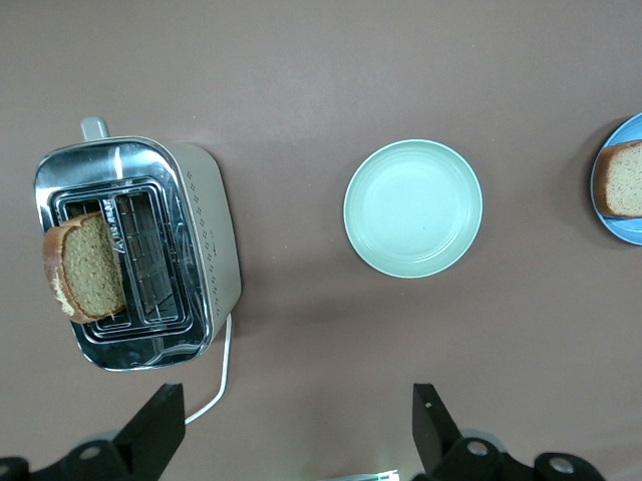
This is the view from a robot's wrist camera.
- Which image half, left or right, should the arm drop a lid in so it is on the other side from the toaster?
- right
- If the gripper moved sideways into the toaster, which side of the gripper, left or right, would trail behind the contact, as the camera sees it?
- right
